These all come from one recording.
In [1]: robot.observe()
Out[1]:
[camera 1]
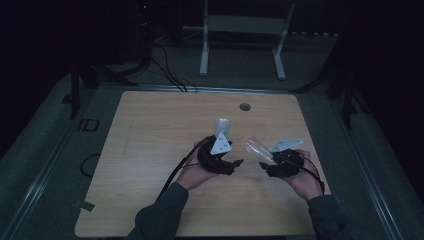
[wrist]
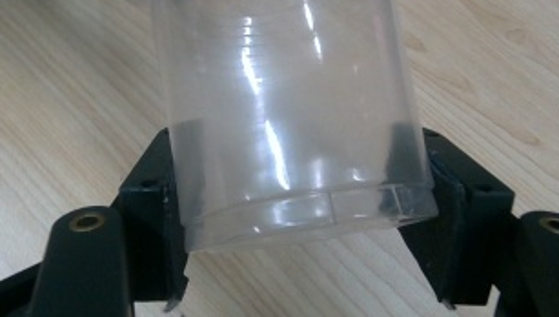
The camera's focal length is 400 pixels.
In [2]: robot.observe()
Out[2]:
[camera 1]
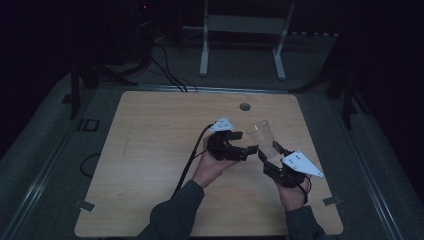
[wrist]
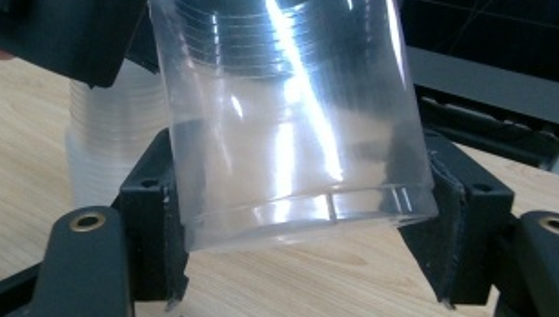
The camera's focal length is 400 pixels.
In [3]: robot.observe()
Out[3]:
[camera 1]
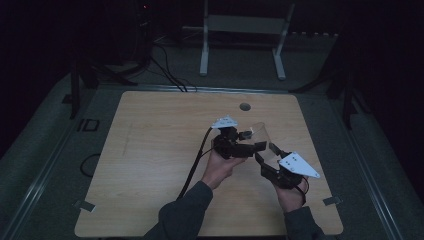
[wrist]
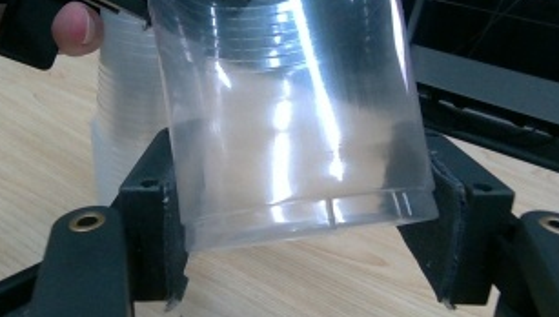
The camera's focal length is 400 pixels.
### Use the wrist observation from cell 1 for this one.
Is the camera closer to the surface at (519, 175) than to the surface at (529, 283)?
no

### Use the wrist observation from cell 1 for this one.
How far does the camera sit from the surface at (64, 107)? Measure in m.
around 0.18 metres

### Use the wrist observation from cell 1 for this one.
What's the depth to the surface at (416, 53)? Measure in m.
around 0.24 metres

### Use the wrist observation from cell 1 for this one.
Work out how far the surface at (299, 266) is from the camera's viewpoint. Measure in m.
around 0.19 metres

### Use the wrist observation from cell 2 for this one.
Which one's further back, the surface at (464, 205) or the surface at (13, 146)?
the surface at (13, 146)

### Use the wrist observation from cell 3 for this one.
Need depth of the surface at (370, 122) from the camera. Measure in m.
around 0.07 metres

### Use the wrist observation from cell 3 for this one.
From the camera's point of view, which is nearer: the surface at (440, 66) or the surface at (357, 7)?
the surface at (357, 7)

